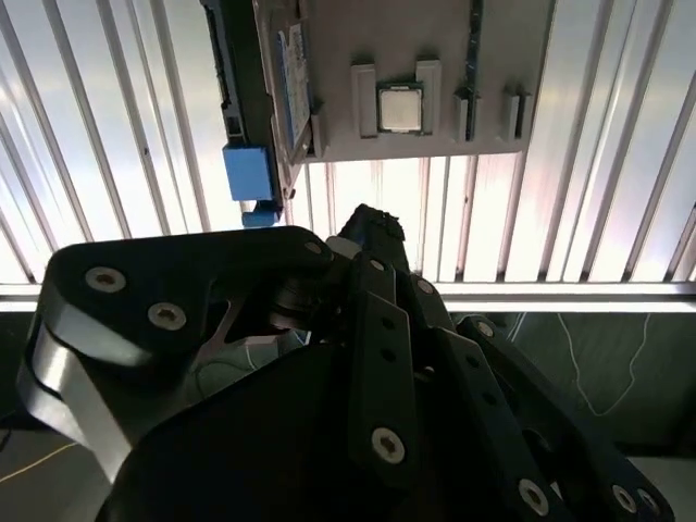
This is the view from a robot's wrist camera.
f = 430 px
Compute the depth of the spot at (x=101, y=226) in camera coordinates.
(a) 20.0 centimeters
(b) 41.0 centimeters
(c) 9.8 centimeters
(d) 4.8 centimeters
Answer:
(b) 41.0 centimeters
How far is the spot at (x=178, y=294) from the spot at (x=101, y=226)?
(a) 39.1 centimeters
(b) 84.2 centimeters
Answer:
(a) 39.1 centimeters
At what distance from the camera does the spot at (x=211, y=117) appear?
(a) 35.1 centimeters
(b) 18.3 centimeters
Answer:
(a) 35.1 centimeters
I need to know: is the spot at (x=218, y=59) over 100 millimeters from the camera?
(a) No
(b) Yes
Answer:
(b) Yes
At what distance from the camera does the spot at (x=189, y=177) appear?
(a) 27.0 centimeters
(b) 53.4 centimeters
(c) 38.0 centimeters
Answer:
(c) 38.0 centimeters
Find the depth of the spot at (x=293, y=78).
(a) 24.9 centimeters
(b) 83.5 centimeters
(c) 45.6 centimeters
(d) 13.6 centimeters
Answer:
(a) 24.9 centimeters
